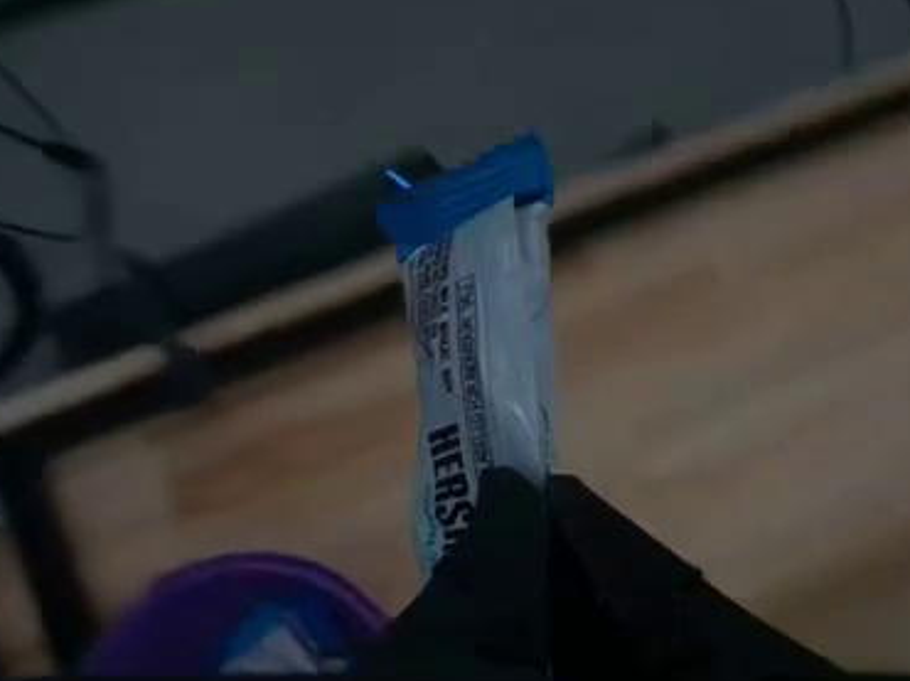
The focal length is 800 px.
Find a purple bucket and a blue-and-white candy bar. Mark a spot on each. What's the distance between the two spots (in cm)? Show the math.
Purple bucket: at (232, 623), depth: about 39.8 cm
Blue-and-white candy bar: at (480, 350), depth: about 10.6 cm
Difference across the image: about 17.7 cm
Depth difference = 39.8 - 10.6 = 29.2 cm
Distance = sqrt(difference across the image^2 + depth difference^2) = sqrt(17.7^2 + 29.2^2) = 34.1 cm
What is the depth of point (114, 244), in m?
1.37
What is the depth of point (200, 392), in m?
0.46
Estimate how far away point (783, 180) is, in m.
0.55
